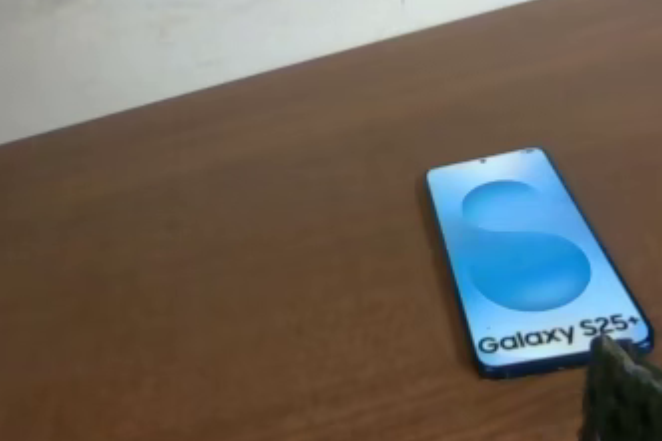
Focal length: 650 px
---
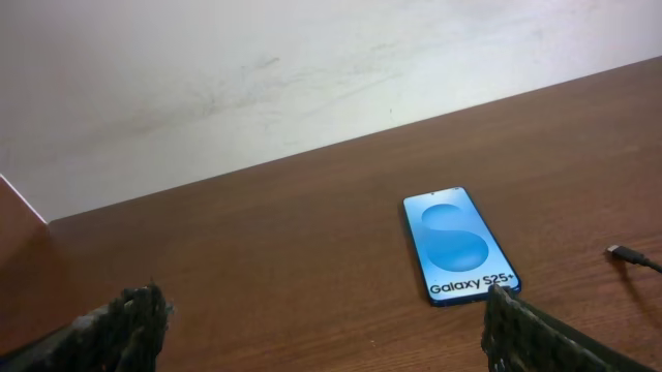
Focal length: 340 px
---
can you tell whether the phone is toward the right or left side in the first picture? right
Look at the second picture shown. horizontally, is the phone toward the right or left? right
